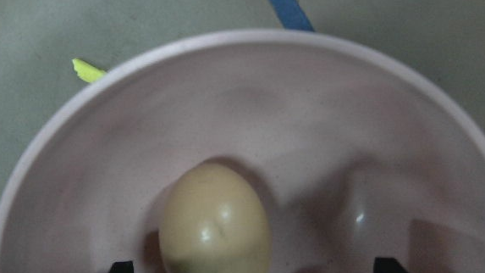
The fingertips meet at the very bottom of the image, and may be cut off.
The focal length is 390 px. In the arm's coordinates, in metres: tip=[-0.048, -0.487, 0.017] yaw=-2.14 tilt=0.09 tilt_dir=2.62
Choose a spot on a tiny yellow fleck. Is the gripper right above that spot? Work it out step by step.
Tiny yellow fleck: pixel (87, 71)
Going straight down, the gripper lands at: (250, 270)
Gap right in the image ≈ -0.067 m
Gap up in the image ≈ 0.081 m
Image right, in the arm's axes = (cos(yaw), sin(yaw)) = (cos(-2.14), sin(-2.14)) = (-0.539, -0.842)
Image up, in the arm's axes = (-sin(yaw), cos(yaw)) = (0.842, -0.539)
Move = gap right × image right + gap up × image up = -0.067 × (-0.539, -0.842) + 0.081 × (0.842, -0.539) = (0.104, 0.013) m
New position = tip + move = (-0.048, -0.487) + (0.104, 0.013) = (0.056, -0.474) m
Length of the move = √(0.104² + 0.013²) = 0.105 m
Lined up (within 0.02 m)? 0.105 ≥ 0.02, so no
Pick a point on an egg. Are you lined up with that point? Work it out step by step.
Egg: pixel (213, 237)
Going straight down, the gripper lands at: (250, 270)
Gap right in the image ≈ -0.015 m
Gap up in the image ≈ 0.023 m
Image right, in the arm's axes = (cos(yaw), sin(yaw)) = (cos(-2.14), sin(-2.14)) = (-0.539, -0.842)
Image up, in the arm's axes = (-sin(yaw), cos(yaw)) = (0.842, -0.539)
Move = gap right × image right + gap up × image up = -0.015 × (-0.539, -0.842) + 0.023 × (0.842, -0.539) = (0.027, 0.000) m
New position = tip + move = (-0.048, -0.487) + (0.027, 0.000) = (-0.021, -0.487) m
Length of the move = √(0.027² + 0.000²) = 0.027 m
Lined up (within 0.02 m)? 0.027 ≥ 0.02, so no
